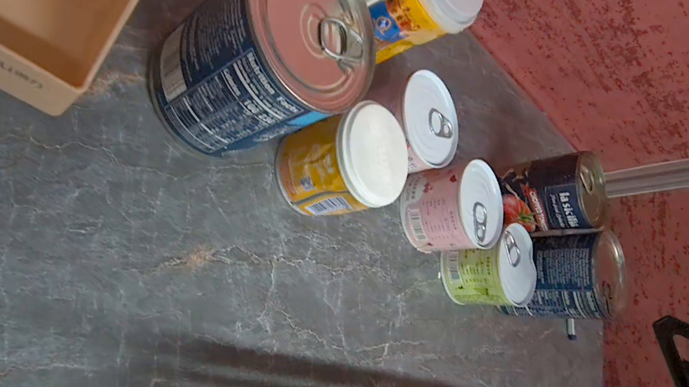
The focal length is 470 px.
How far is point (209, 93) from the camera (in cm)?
25.0
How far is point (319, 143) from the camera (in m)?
0.314
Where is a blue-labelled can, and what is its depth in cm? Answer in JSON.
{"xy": [263, 65], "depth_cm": 21.6}
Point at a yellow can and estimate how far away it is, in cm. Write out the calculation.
Location: (342, 161)
Opposite edges: (283, 195), (405, 139)
Size in the image = √((405 − 283)² + (195 − 139)²) = 134 px
Actual size ≈ 9.3 cm
Distance = focal length × actual size / size in the image = 470 × 9.3 / 134 = 32.6 cm
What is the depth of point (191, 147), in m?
0.308
